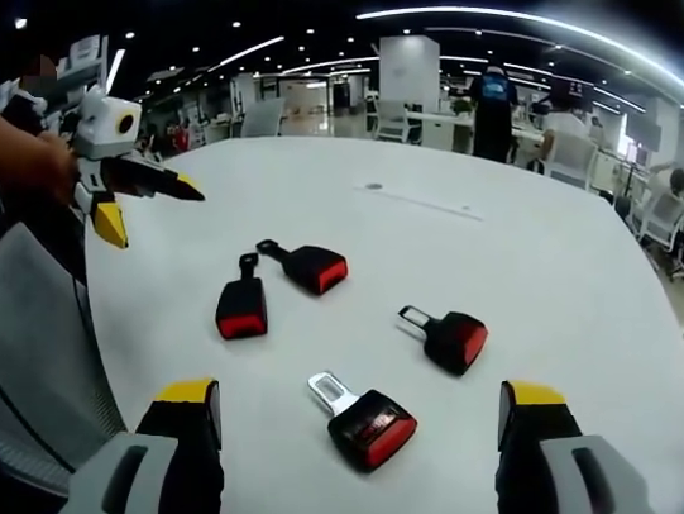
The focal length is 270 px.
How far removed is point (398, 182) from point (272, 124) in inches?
48.79

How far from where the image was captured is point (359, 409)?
0.550 feet

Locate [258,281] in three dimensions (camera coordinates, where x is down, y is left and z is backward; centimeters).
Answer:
(2.8, 9.6, -29.6)

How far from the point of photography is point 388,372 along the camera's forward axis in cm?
21.9

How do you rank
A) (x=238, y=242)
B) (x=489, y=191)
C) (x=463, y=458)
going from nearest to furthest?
(x=463, y=458) < (x=238, y=242) < (x=489, y=191)

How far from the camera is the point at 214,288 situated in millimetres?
331

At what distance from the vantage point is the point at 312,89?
18.529 feet

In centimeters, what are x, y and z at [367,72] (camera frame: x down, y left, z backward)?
(-453.8, -59.1, -543.5)

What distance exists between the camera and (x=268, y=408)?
0.630ft

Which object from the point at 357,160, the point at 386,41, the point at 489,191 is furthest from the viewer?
the point at 386,41

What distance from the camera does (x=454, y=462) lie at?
0.141 metres

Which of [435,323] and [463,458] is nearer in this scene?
[463,458]

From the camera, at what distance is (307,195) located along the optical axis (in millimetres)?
603

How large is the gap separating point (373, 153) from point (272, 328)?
2.918ft

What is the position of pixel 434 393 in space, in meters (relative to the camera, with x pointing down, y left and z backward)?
(0.115, -0.078, -0.197)

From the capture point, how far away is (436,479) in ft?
0.435

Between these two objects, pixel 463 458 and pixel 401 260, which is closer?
pixel 463 458

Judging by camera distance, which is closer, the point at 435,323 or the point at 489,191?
the point at 435,323

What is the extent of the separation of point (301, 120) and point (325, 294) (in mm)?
5823

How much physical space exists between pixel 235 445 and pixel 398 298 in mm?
230

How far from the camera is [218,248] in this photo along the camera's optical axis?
1.379 feet

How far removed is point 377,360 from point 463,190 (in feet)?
1.783

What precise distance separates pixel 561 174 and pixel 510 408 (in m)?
2.218
